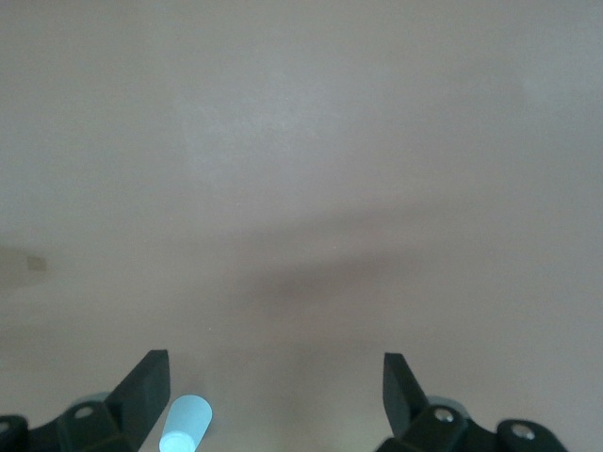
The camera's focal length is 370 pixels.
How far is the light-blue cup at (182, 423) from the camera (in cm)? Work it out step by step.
Actual size ≈ 6.7 cm
Edges: (166, 419), (205, 431)
Size in pixels = √((205 - 166)² + (431 - 419)²) = 41 px
Distance = focal length · actual size / size in pixels = 370 · 6.7 / 41 = 60.5 cm
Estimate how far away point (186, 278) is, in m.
0.61
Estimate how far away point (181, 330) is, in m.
0.62
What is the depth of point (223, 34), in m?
0.55
